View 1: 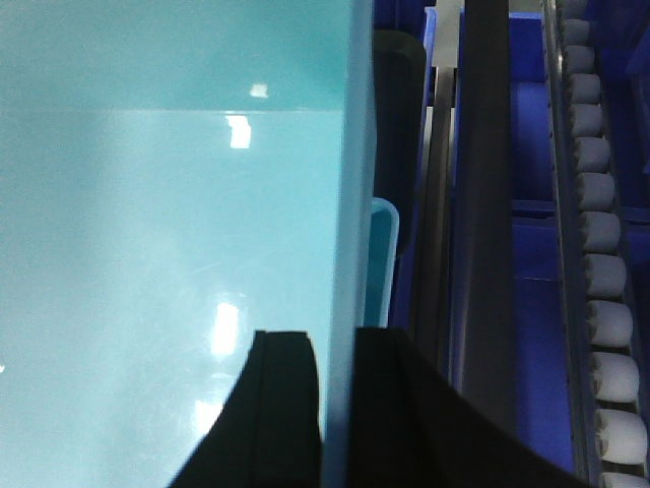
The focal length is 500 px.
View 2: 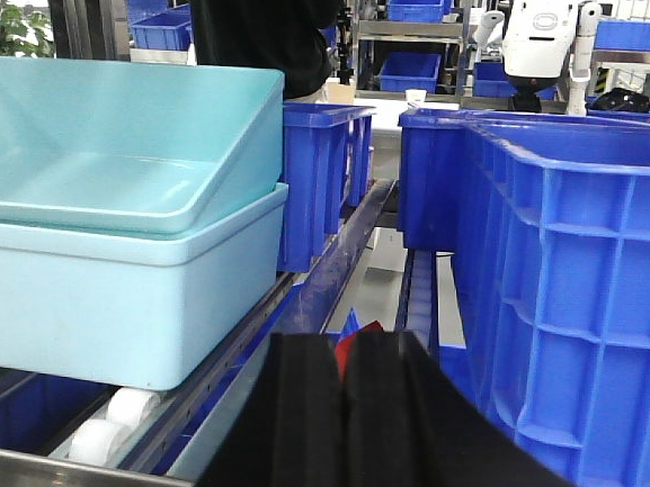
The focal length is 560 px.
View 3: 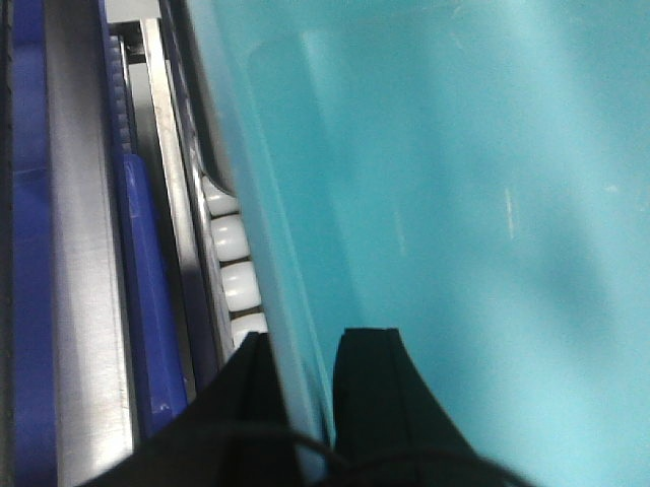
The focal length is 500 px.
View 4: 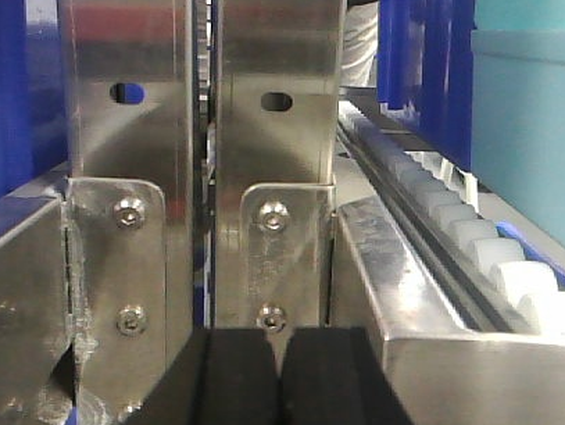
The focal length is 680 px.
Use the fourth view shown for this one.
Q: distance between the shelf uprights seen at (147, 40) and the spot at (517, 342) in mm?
The distance from the shelf uprights seen at (147, 40) to the spot at (517, 342) is 158 mm.

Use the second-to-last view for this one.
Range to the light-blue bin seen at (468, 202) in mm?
From where the picture was taken, the light-blue bin seen at (468, 202) is about 196 mm away.

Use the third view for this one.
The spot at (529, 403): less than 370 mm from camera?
Yes.

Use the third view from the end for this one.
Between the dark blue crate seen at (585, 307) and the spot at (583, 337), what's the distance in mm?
Taking depth into account, the dark blue crate seen at (585, 307) and the spot at (583, 337) are 14 mm apart.

